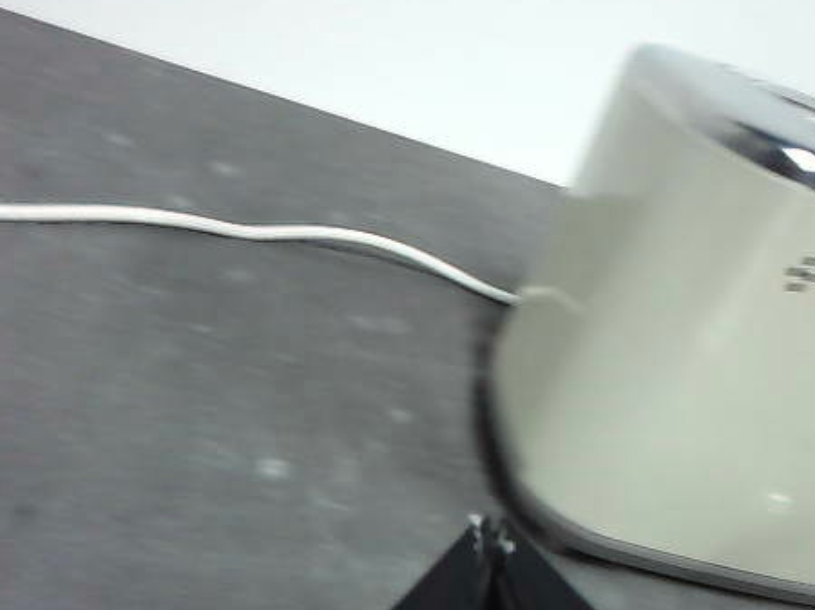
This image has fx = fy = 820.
Question: I want a half-size crop that includes the toaster. Which half do I discard, right or left?
Options: right | left
Answer: left

Question: Suppose the toaster gets bumped rightward in the photo. Does that move it toward the centre?
Options: no | yes
Answer: no

